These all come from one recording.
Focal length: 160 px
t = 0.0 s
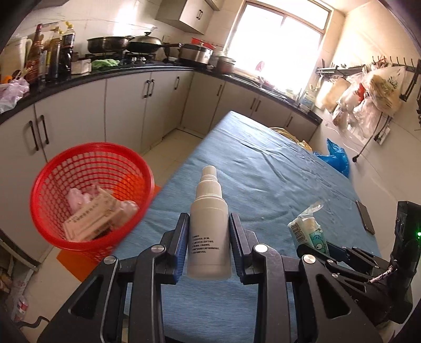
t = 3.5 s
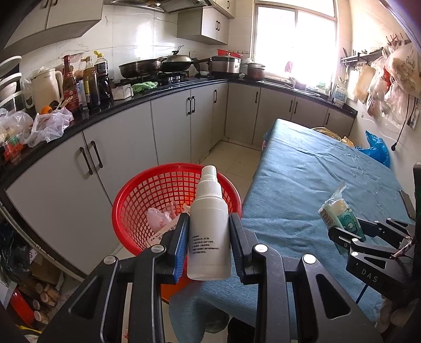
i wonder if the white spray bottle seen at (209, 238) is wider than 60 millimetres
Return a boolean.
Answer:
False
